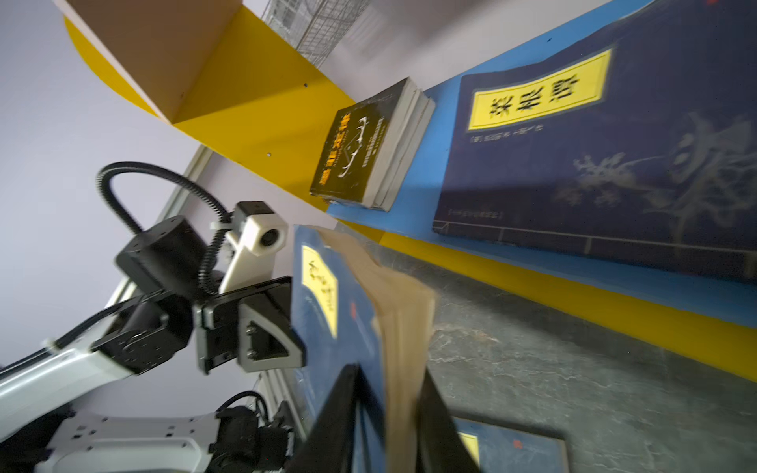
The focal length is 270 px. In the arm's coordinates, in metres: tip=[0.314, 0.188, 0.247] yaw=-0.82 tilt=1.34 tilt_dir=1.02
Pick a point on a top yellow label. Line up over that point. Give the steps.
Top yellow label: pixel (571, 87)
Going straight down, the gripper lands at: (379, 379)
Offset right in the image ≈ 0.110 m
Offset up in the image ≈ 0.147 m
Image right, in the arm's axes = (cos(yaw), sin(yaw)) = (cos(-0.82), sin(-0.82)) = (0.682, -0.731)
Image up, in the arm's axes = (-sin(yaw), cos(yaw)) = (0.731, 0.682)
Move = offset right × image right + offset up × image up = 0.110 × (0.682, -0.731) + 0.147 × (0.731, 0.682) = (0.182, 0.020) m
Target = tip + move = (0.314, 0.188) + (0.182, 0.020) = (0.496, 0.208) m
Length of the move = √(0.182² + 0.020²) = 0.183 m
Lined up to begin with (within 0.02 m)? 0.183 ≥ 0.02, so no
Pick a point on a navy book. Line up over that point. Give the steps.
Navy book: pixel (603, 151)
Going straight down, the gripper lands at: (379, 379)
Offset right in the image ≈ 0.100 m
Offset up in the image ≈ 0.097 m
Image right, in the arm's axes = (cos(yaw), sin(yaw)) = (cos(-0.82), sin(-0.82)) = (0.682, -0.731)
Image up, in the arm's axes = (-sin(yaw), cos(yaw)) = (0.731, 0.682)
Move = offset right × image right + offset up × image up = 0.100 × (0.682, -0.731) + 0.097 × (0.731, 0.682) = (0.139, -0.007) m
Target = tip + move = (0.314, 0.188) + (0.139, -0.007) = (0.453, 0.181) m
Length of the move = √(0.139² + (-0.007)²) = 0.139 m
Lined up to begin with (within 0.02 m)? 0.139 ≥ 0.02, so no
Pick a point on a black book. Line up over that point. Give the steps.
Black book: pixel (377, 130)
Going straight down, the gripper lands at: (379, 379)
Offset right in the image ≈ -0.044 m
Offset up in the image ≈ 0.277 m
Image right, in the arm's axes = (cos(yaw), sin(yaw)) = (cos(-0.82), sin(-0.82)) = (0.682, -0.731)
Image up, in the arm's axes = (-sin(yaw), cos(yaw)) = (0.731, 0.682)
Move = offset right × image right + offset up × image up = -0.044 × (0.682, -0.731) + 0.277 × (0.731, 0.682) = (0.172, 0.221) m
Target = tip + move = (0.314, 0.188) + (0.172, 0.221) = (0.486, 0.409) m
Length of the move = √(0.172² + 0.221²) = 0.280 m
Lined up to begin with (within 0.02 m)? 0.280 ≥ 0.02, so no
